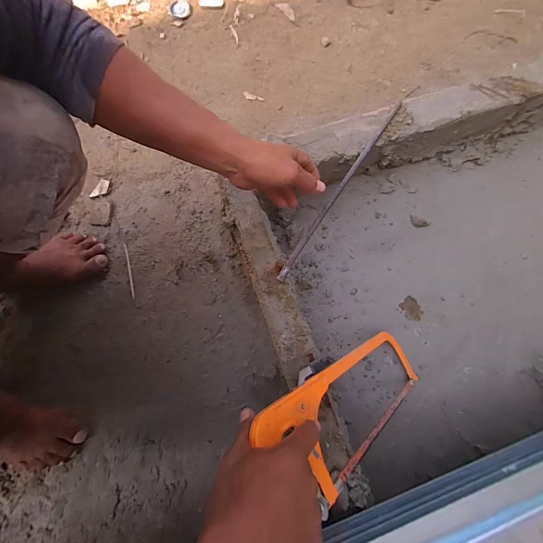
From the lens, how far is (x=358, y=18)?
765mm

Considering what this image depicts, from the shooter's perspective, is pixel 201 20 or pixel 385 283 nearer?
pixel 385 283

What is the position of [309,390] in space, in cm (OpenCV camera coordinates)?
(4.8, 14.9, 35.8)

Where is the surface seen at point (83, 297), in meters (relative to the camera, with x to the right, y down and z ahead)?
(-0.399, 0.056, 0.609)

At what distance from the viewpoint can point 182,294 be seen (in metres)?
0.601

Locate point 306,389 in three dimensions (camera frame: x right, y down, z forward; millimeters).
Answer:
(44, 146, 356)

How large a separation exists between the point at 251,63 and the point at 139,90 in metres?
0.544

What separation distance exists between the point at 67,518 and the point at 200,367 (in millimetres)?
348

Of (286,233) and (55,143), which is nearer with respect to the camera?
(55,143)

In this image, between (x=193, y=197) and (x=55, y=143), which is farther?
(x=193, y=197)

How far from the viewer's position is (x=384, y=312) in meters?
0.603

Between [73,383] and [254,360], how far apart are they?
1.186ft

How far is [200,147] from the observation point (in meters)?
0.337

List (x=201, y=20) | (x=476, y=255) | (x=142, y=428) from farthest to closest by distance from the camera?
(x=201, y=20) > (x=476, y=255) > (x=142, y=428)

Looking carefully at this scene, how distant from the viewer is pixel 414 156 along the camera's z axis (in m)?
0.632

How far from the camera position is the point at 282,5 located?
0.768m

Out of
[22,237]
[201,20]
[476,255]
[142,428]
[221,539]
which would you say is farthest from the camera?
[201,20]

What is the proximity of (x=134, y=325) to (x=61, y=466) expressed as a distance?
0.917 ft

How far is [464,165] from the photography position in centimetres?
66.2

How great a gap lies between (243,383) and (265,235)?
0.945 ft

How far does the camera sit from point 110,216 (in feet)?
2.085

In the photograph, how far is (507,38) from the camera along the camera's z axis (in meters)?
0.733

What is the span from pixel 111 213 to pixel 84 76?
15.80 inches
